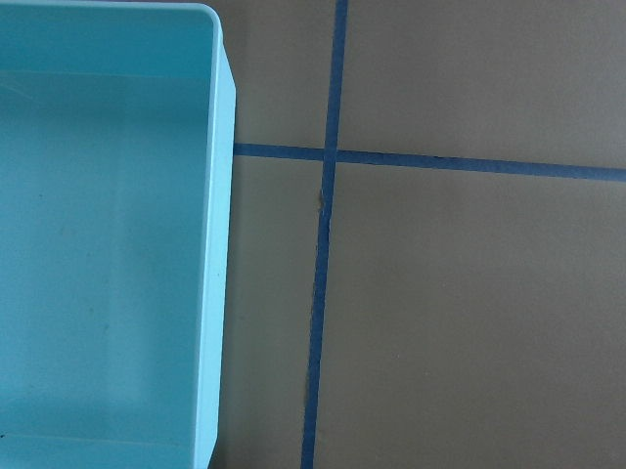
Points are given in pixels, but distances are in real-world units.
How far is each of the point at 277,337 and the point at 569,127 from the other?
0.984 feet

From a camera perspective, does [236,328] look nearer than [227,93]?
No

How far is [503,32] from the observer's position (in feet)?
1.24

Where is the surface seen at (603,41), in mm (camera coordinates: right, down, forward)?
(243, -161, 377)

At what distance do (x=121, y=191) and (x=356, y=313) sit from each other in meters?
0.22

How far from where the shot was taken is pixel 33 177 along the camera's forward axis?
14.89 inches

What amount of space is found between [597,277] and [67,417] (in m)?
0.46

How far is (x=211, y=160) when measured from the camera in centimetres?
26.5

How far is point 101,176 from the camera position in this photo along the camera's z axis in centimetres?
37.8

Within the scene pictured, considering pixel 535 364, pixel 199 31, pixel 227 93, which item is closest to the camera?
pixel 199 31

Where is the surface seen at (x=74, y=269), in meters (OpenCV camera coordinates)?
(-0.199, 0.030, 0.377)

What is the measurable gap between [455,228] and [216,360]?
219 millimetres

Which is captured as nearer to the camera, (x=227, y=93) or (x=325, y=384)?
(x=227, y=93)

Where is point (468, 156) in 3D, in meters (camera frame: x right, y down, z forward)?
(0.128, -0.064, 0.377)

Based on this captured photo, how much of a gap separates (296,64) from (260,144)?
7.3 centimetres

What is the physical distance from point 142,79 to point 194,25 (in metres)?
0.10

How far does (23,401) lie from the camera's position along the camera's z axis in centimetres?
37.5

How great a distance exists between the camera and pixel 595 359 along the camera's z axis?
0.37 meters

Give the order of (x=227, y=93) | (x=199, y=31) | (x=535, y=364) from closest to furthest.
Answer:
(x=199, y=31) < (x=227, y=93) < (x=535, y=364)

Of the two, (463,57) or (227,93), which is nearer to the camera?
(227,93)

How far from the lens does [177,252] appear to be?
1.234 feet

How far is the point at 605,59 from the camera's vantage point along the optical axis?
377 mm

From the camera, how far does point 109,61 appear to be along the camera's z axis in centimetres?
35.6
